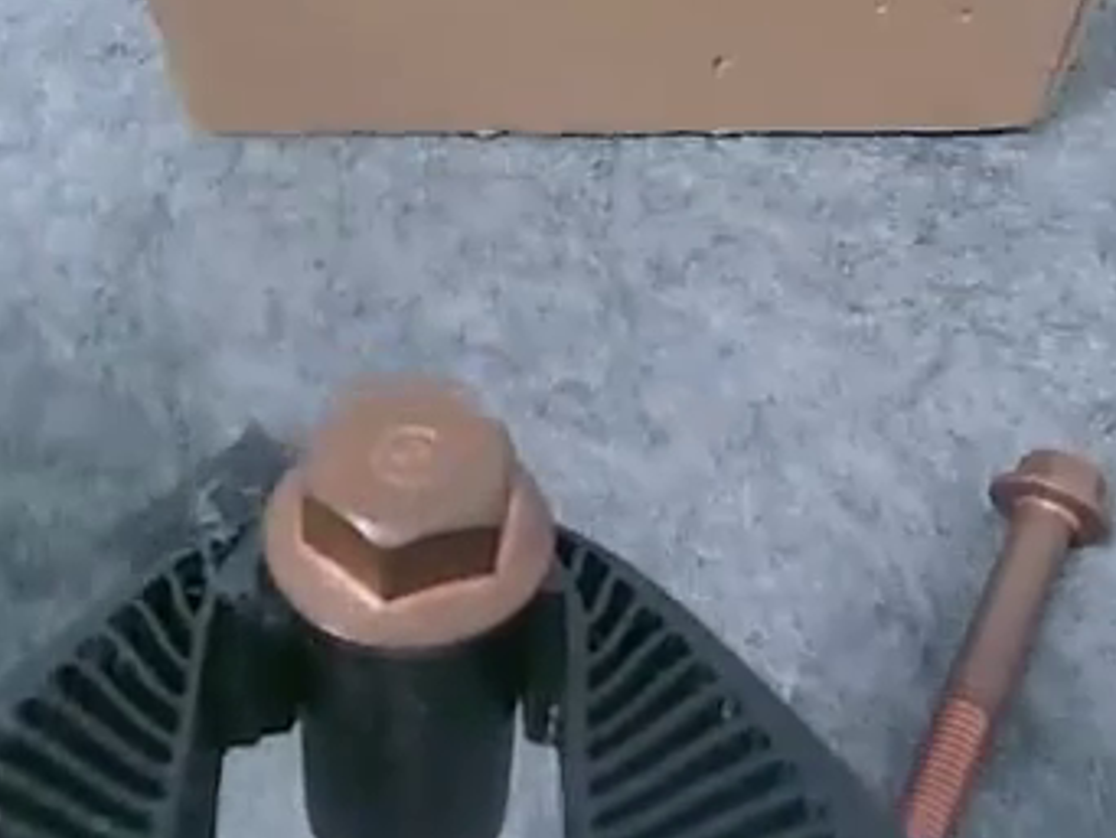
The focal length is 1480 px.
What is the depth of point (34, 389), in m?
0.293
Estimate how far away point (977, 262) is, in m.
0.293
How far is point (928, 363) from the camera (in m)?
0.281
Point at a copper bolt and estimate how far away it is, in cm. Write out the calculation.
Position in the image: (1055, 497)
Edges: (965, 812), (1064, 454)
Span in pixels = √((1064 - 965)² + (812 - 454)²) = 371 px
Physical span ≈ 6.1 cm
Distance from the camera = focal length · physical span / span in pixels = 1480 · 6.1 / 371 = 24.3 cm
